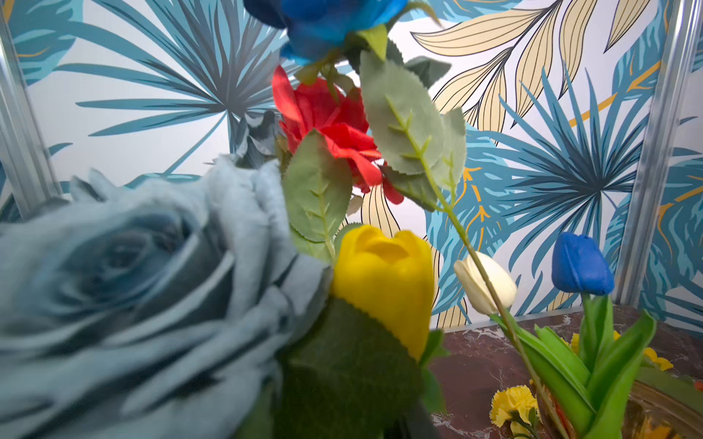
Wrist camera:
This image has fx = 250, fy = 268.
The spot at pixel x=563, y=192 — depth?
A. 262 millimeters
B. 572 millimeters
B
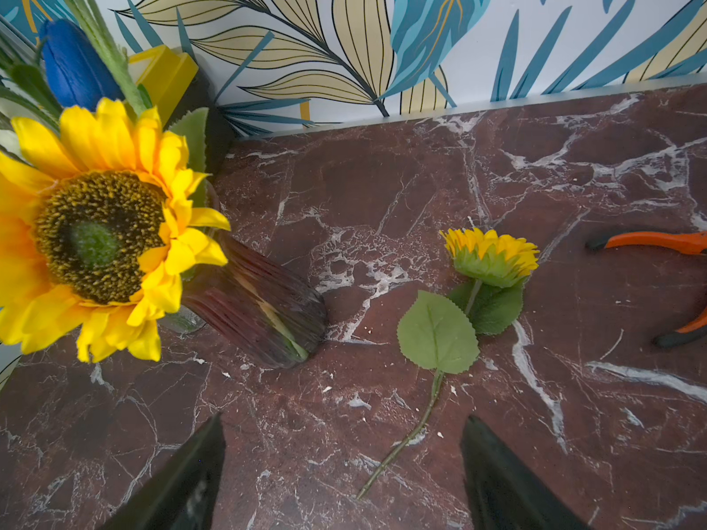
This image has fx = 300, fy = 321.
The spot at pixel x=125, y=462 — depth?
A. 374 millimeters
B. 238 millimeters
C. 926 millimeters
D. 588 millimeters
A
